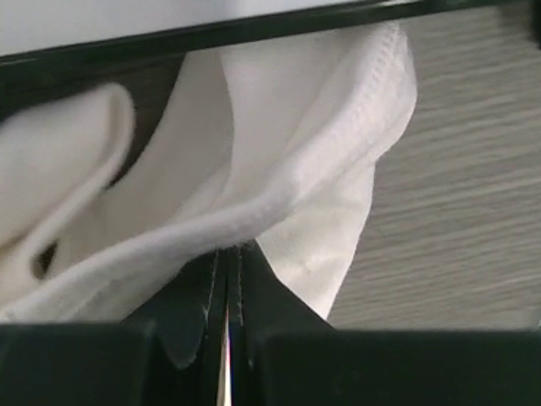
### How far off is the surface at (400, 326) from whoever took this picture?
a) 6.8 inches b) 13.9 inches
a

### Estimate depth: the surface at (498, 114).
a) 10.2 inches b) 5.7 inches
b

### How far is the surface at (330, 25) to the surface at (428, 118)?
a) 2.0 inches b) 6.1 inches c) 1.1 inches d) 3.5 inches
a

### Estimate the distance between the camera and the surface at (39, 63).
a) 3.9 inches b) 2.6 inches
a

